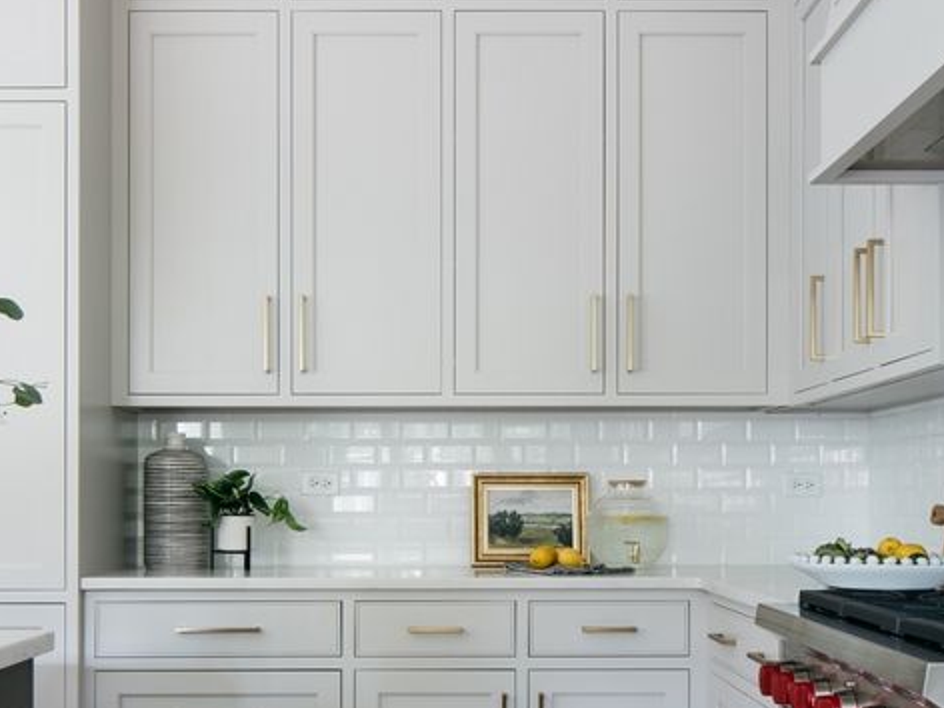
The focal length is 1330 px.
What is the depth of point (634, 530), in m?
3.87
